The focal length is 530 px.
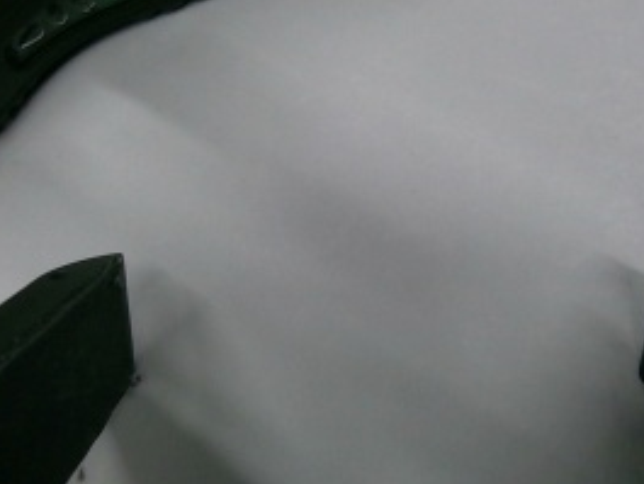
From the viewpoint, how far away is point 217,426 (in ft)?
0.329

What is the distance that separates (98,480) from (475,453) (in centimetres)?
6.5

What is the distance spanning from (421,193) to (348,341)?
0.038 m

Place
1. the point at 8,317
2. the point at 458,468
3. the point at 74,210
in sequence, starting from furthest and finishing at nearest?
1. the point at 74,210
2. the point at 458,468
3. the point at 8,317

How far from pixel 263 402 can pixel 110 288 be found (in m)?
0.038

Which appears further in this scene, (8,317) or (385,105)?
(385,105)

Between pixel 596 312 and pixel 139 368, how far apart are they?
90mm

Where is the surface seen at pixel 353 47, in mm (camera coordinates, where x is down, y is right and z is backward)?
(-51, 8, -137)

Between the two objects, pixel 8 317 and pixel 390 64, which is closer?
pixel 8 317

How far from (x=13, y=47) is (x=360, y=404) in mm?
104

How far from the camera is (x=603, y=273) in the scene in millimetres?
112

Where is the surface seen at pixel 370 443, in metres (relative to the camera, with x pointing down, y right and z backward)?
(0.037, 0.009, -0.099)

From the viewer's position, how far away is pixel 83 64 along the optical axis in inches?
5.32

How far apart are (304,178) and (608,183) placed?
70 millimetres

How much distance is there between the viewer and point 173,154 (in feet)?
0.410

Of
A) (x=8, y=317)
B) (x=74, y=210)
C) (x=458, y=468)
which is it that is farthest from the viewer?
(x=74, y=210)

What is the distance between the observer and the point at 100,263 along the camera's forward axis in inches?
3.21

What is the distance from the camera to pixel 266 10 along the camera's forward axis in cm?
14.2

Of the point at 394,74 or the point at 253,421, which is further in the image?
the point at 394,74

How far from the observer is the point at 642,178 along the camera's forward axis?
121mm

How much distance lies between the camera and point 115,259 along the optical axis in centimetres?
8.3

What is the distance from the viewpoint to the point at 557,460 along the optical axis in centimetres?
9.7

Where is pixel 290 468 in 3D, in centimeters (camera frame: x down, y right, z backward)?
(4.1, -0.6, -9.7)
